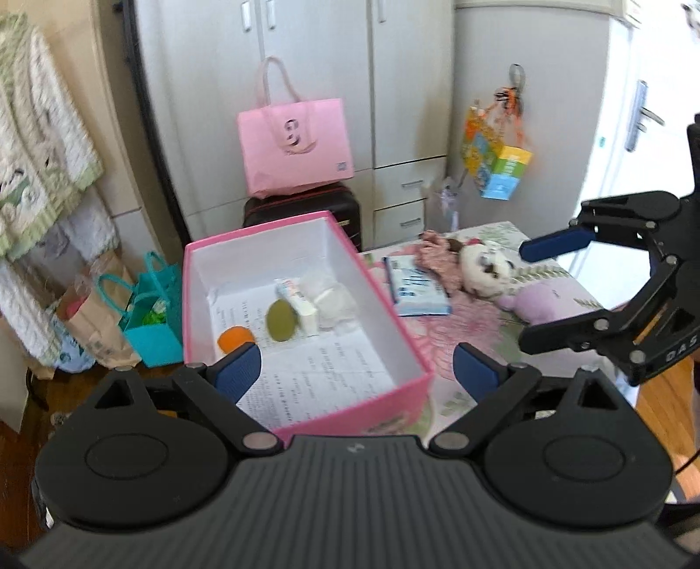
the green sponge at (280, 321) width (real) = 5 centimeters.
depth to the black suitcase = 98 centimeters.
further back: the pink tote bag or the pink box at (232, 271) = The pink tote bag.
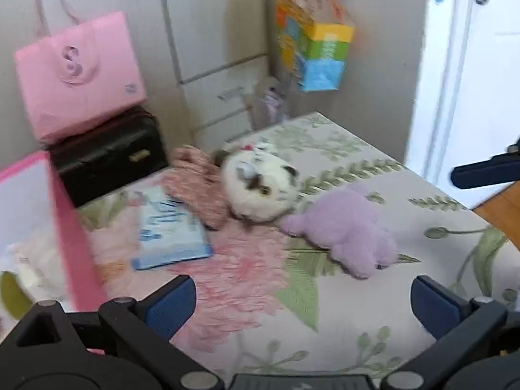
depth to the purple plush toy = 34 centimeters.
